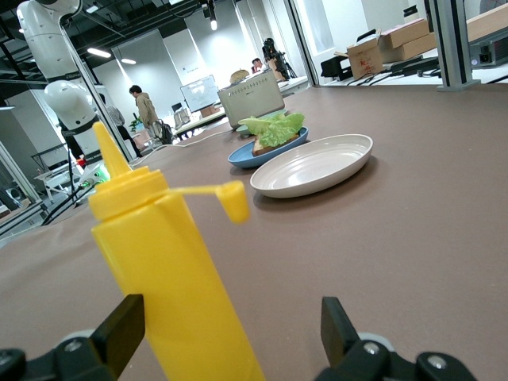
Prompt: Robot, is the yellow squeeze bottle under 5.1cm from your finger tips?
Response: no

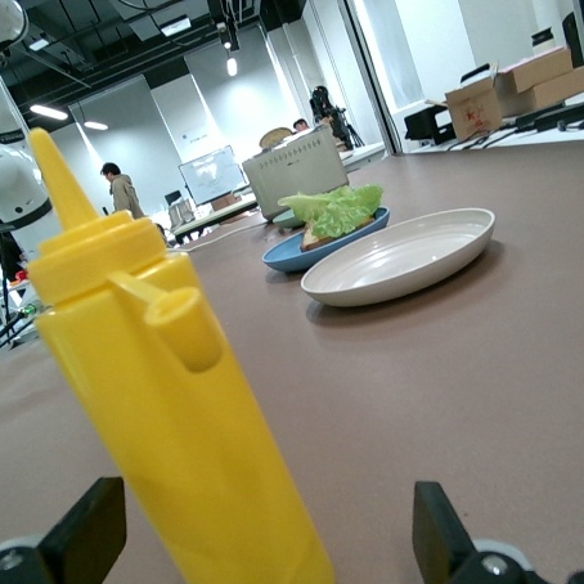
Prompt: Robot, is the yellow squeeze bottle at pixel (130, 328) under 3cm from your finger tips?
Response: no

